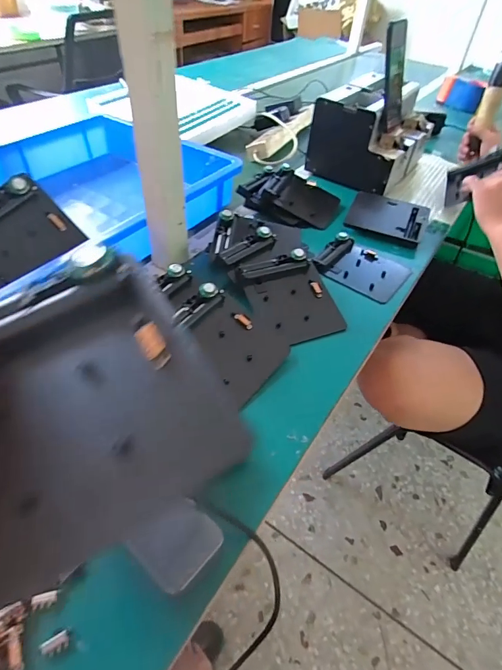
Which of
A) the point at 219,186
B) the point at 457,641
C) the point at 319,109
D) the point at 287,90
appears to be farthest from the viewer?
the point at 287,90

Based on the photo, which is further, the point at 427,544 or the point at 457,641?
the point at 427,544

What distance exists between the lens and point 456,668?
33.78 inches

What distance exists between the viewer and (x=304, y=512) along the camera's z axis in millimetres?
1079

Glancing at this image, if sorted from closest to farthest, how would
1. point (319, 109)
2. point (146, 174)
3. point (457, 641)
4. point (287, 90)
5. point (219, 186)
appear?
point (146, 174) < point (219, 186) < point (319, 109) < point (457, 641) < point (287, 90)

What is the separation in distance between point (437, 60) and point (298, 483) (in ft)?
6.58

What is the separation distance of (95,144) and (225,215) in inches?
17.49

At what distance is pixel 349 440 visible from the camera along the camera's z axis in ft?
4.13

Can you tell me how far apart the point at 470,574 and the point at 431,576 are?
107 mm

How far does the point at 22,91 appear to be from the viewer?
177.3cm

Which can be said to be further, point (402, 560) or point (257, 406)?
point (402, 560)

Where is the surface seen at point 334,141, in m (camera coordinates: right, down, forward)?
(0.167, -0.387, 0.759)

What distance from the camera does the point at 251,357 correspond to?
44.1cm

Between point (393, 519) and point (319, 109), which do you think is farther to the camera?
point (393, 519)

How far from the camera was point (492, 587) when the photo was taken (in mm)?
981

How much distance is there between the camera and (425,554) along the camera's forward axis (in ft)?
3.38

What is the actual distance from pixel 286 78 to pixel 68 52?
96.6 cm

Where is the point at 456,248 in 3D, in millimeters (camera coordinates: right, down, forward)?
(608, -256, 1120)

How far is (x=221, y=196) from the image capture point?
0.67 m

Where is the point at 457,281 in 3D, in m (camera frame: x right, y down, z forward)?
(0.476, -0.122, 0.874)

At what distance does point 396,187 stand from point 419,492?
87.8 cm

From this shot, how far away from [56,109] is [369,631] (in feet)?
5.12

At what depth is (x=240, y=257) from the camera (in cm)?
52.5
